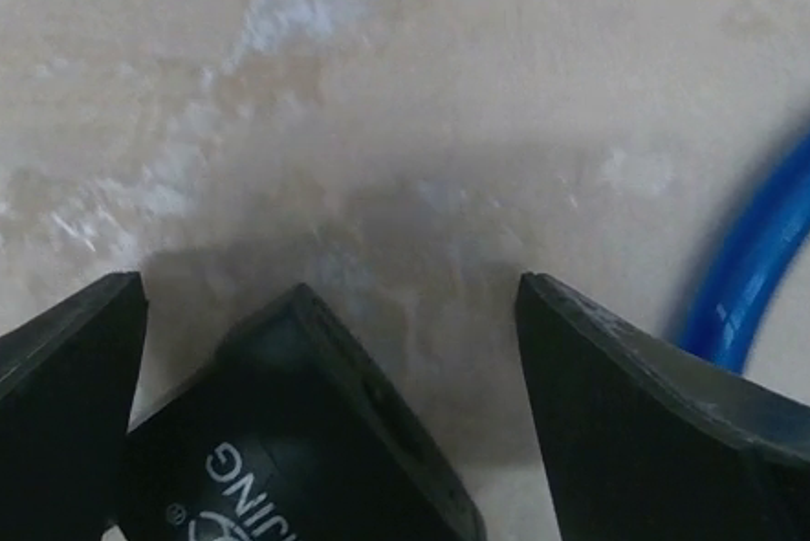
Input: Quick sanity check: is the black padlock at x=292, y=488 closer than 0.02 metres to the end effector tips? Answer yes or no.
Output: No.
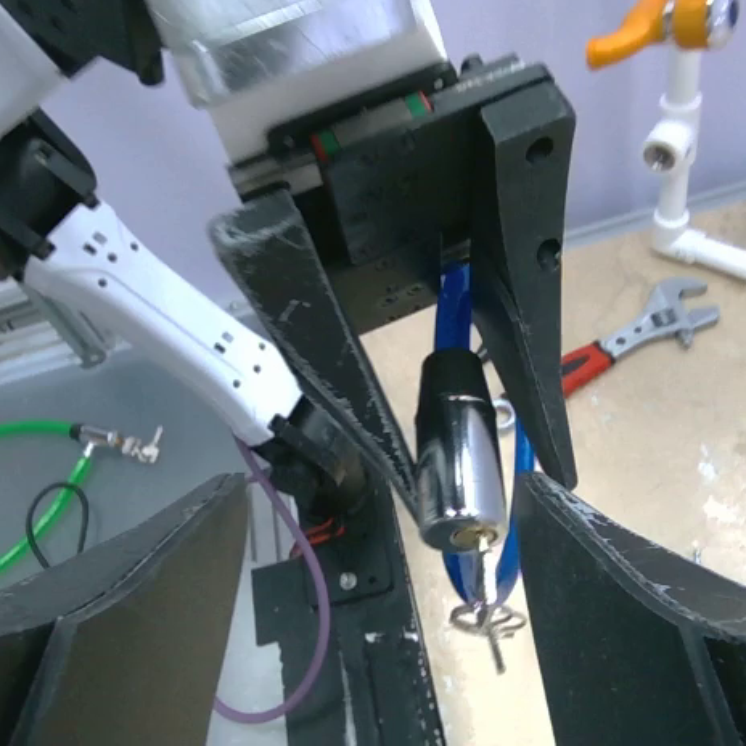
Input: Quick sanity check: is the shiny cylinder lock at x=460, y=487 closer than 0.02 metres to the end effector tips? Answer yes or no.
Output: No.
